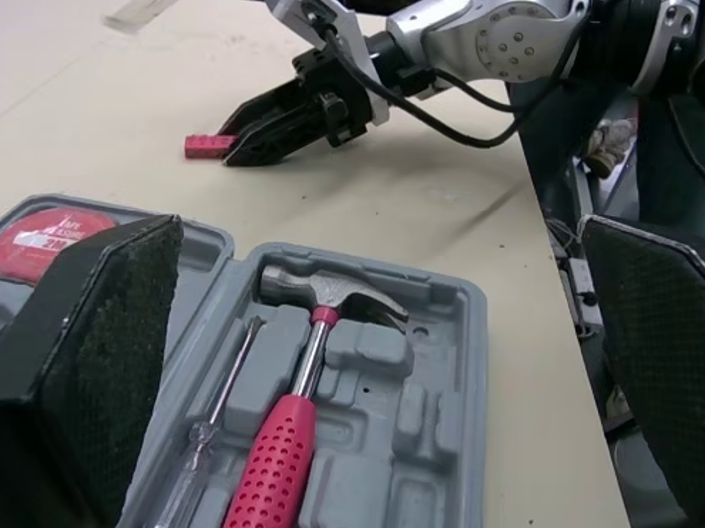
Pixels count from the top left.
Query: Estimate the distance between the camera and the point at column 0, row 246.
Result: 258 mm
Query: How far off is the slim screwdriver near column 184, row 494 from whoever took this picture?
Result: 185 mm
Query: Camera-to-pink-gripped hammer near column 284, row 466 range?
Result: 194 mm
